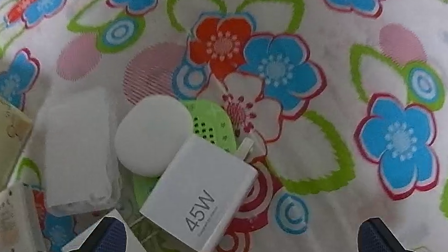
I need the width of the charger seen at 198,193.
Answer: 46 mm
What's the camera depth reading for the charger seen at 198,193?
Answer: 153 mm
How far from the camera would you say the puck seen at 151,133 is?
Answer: 176 mm
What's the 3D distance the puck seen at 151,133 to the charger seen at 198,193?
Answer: 53 mm
